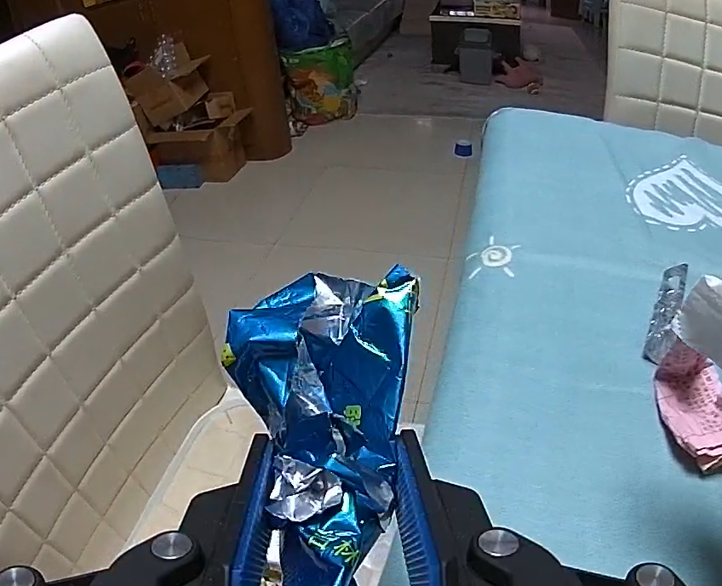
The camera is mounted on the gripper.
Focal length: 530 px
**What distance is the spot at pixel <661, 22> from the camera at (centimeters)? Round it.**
54 centimeters

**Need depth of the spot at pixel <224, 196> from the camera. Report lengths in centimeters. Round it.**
207 centimeters

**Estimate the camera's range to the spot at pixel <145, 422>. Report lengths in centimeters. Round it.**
53 centimeters

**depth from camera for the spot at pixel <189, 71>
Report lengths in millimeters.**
1916 millimeters

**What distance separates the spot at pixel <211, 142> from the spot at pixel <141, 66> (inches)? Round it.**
19 inches

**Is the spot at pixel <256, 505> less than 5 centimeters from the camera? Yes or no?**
no

